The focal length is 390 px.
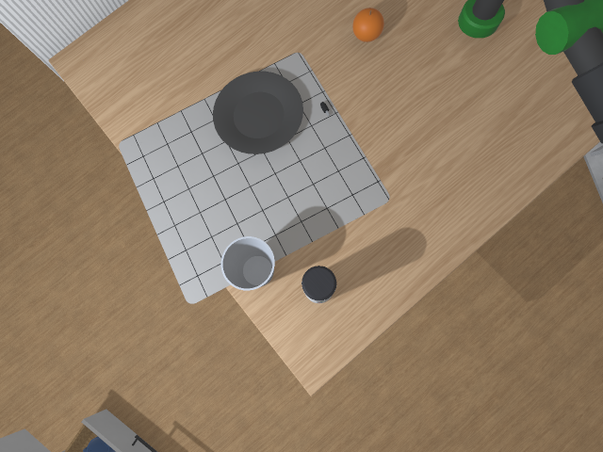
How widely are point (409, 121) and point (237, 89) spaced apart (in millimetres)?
355

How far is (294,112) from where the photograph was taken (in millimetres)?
789

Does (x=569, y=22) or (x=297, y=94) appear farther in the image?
(x=297, y=94)

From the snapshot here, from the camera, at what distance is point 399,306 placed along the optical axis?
70.9 centimetres

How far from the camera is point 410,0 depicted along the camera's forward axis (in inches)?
33.50

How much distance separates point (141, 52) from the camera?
2.794ft

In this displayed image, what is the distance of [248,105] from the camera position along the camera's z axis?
80.6 cm

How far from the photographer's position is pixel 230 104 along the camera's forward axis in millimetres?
803

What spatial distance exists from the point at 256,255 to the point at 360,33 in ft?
1.62

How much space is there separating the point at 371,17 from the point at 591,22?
0.36 meters

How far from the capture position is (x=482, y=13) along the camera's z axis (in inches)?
30.65

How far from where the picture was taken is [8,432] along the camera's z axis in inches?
58.02

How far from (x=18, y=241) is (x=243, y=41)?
1443 millimetres

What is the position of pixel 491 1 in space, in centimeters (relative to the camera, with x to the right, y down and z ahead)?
(35.3, -42.0, 74.8)

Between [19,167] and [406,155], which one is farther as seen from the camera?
[19,167]

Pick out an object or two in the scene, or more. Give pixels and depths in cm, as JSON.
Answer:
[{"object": "cup", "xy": [248, 264], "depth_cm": 73.2}, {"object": "plate", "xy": [257, 112], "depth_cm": 80.2}, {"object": "can", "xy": [318, 283], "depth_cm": 59.1}]

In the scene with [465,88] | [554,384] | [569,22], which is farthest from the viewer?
[554,384]

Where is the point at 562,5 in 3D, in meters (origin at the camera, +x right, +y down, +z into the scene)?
(0.373, -0.316, 0.578)
